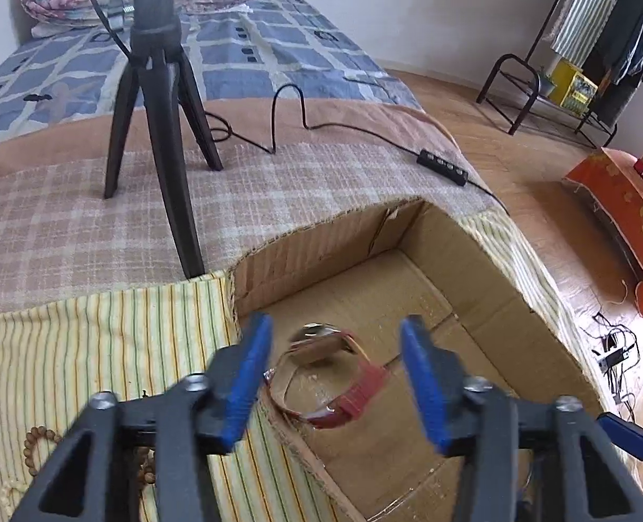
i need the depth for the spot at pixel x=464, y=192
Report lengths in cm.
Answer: Depth: 37.0 centimetres.
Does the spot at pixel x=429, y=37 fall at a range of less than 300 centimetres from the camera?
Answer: Yes.
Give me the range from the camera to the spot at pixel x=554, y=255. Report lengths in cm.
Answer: 90.3 centimetres, roughly.
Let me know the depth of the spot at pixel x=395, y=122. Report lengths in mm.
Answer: It's about 435 millimetres away.
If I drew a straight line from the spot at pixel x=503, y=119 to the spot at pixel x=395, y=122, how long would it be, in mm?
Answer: roughly 1583 millimetres
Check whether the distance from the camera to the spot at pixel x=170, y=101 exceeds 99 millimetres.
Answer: Yes.
